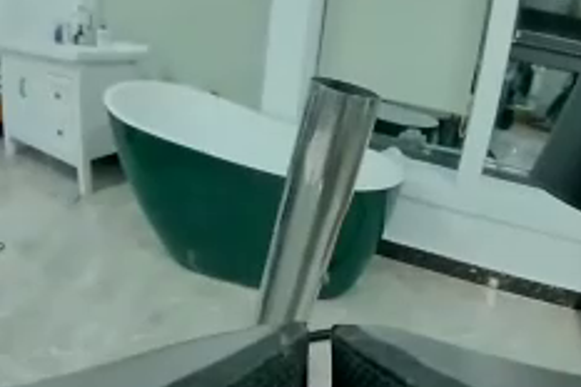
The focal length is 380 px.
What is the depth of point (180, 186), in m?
1.253
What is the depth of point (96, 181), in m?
2.002
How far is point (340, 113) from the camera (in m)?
0.147
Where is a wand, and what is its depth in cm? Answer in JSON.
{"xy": [322, 193], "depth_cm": 15.8}
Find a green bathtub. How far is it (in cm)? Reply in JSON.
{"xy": [230, 181], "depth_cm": 120.6}
